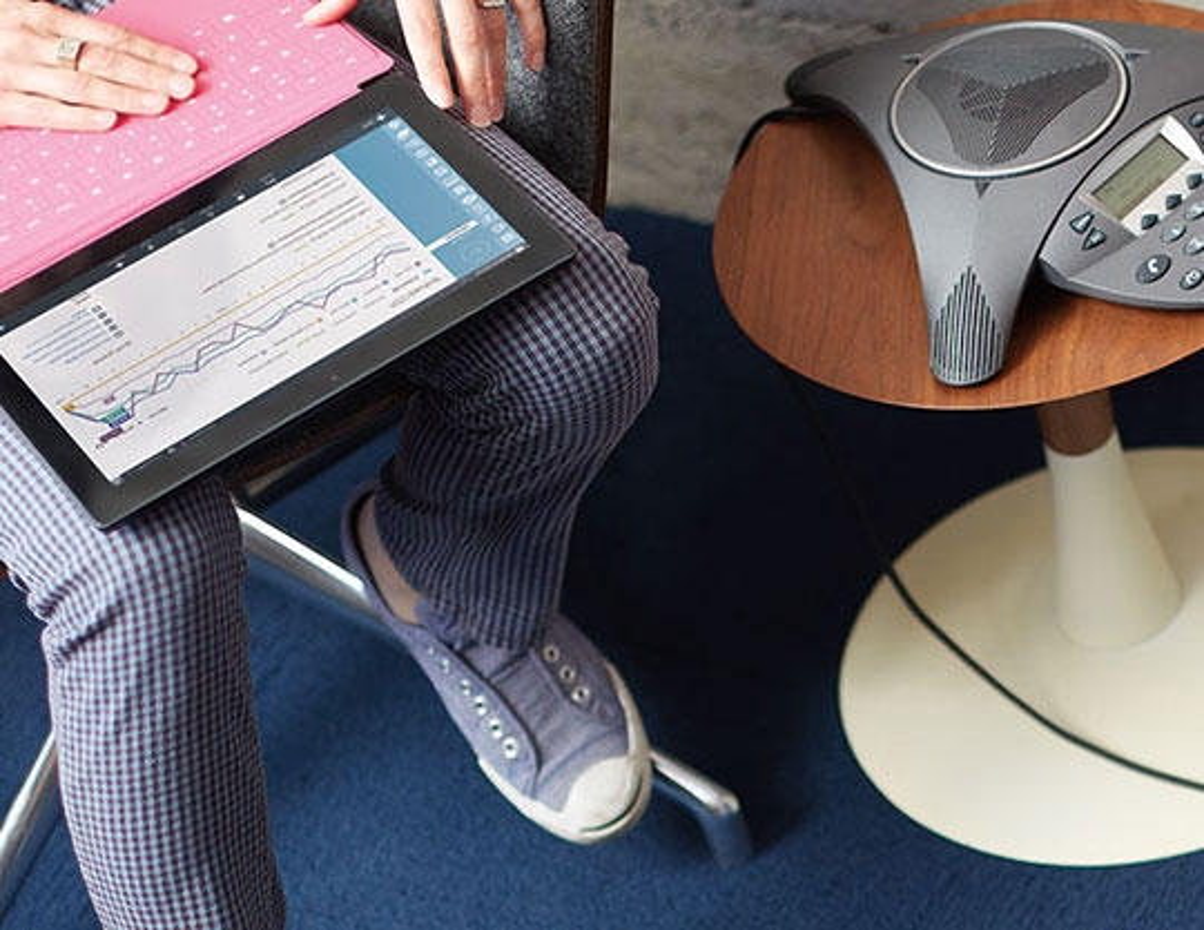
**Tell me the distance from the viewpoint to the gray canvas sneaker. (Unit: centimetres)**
roughly 152 cm

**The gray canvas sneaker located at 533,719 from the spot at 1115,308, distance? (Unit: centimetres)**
roughly 46 cm

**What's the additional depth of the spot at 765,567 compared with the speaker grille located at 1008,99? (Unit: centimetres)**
roughly 39 cm

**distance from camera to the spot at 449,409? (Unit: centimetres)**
roughly 138 cm

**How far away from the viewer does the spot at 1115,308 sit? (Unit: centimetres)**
roughly 131 cm

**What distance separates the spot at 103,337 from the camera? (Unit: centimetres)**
roughly 123 cm

